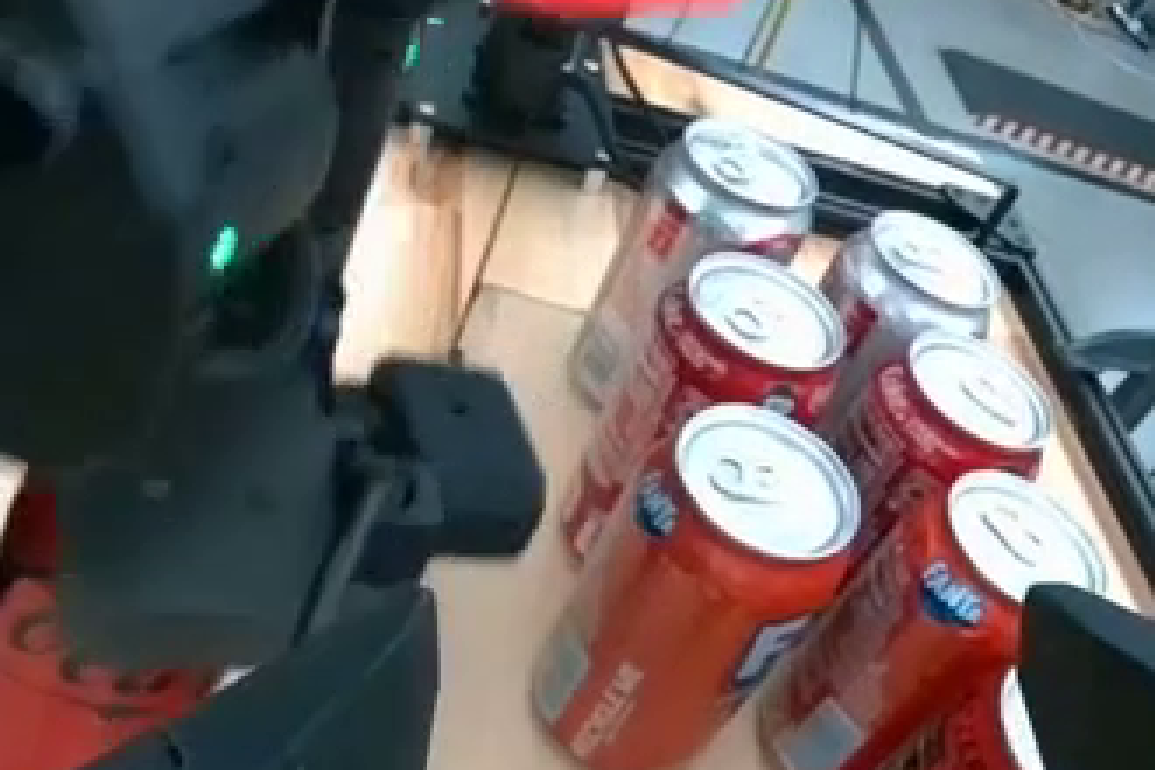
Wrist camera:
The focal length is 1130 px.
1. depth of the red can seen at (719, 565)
29.3 cm
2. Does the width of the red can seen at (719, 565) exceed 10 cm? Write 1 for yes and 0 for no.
0
